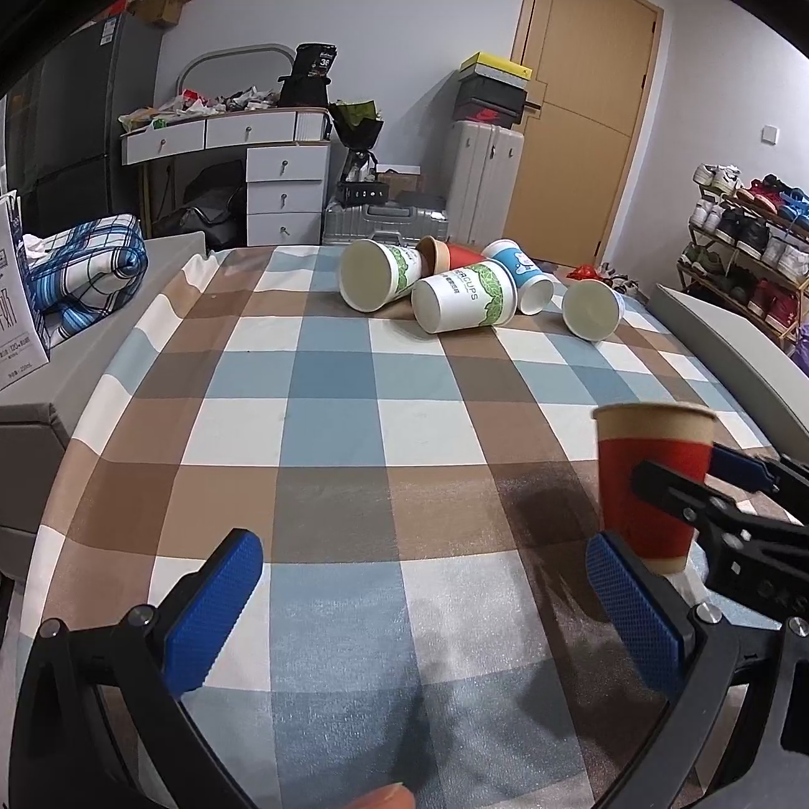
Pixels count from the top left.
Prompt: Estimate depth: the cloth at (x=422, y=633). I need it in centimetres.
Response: Close to 15.2 centimetres.

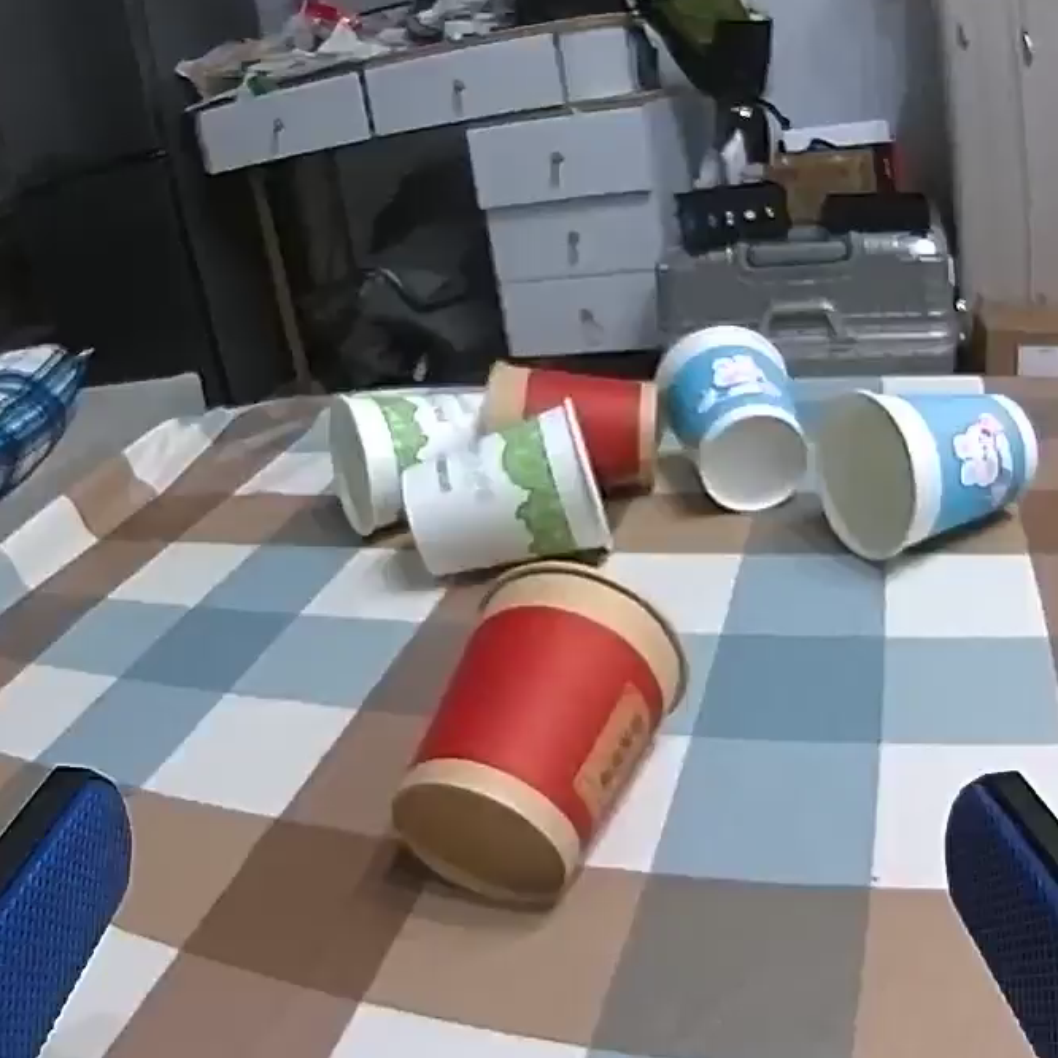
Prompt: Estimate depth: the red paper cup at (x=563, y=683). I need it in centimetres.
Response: Close to 26.3 centimetres.

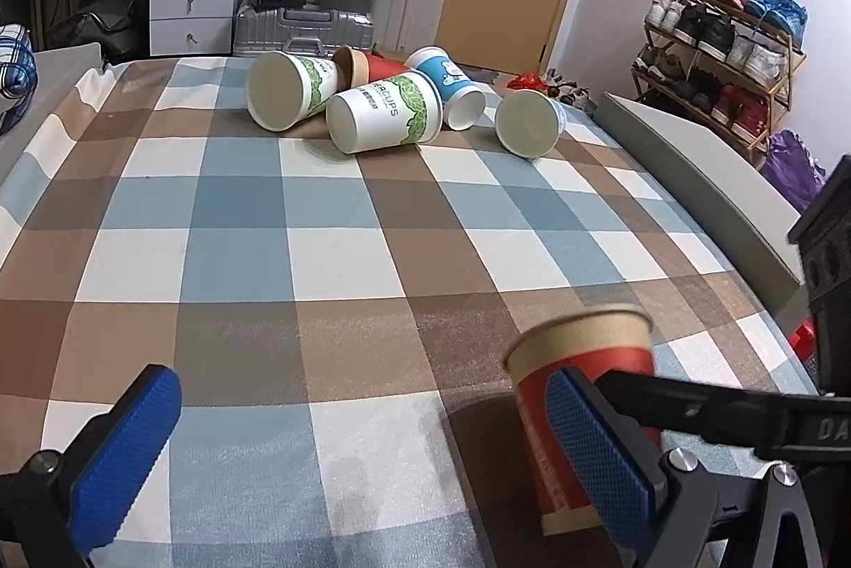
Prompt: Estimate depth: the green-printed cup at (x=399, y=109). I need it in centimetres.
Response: Close to 33.5 centimetres.

